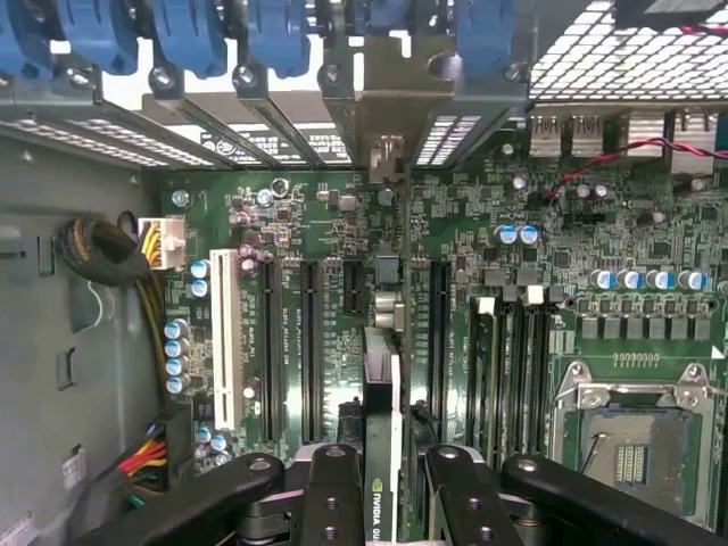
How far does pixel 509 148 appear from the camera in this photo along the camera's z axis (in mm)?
196

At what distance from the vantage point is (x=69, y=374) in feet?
0.554

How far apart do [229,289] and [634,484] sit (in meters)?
0.219

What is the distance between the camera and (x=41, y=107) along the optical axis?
111 millimetres

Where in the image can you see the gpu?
(380, 388)

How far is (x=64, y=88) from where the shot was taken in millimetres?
107

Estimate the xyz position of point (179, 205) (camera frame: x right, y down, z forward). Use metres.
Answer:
(-0.090, -0.036, 0.218)

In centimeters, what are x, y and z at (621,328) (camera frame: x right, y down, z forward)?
(12.2, 2.4, 21.0)

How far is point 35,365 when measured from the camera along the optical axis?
15.2 centimetres

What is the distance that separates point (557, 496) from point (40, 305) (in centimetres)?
16.8

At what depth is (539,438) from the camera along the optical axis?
21.7cm

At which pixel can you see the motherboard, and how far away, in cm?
(295, 229), 21.7 cm

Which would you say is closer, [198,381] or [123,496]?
[123,496]

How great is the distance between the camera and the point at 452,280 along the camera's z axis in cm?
21.4

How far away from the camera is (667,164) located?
180mm

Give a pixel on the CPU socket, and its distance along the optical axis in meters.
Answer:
(631, 449), 0.217 meters

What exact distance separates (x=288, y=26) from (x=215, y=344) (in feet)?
0.513

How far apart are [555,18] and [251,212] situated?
153 millimetres

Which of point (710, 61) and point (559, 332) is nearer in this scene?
point (710, 61)
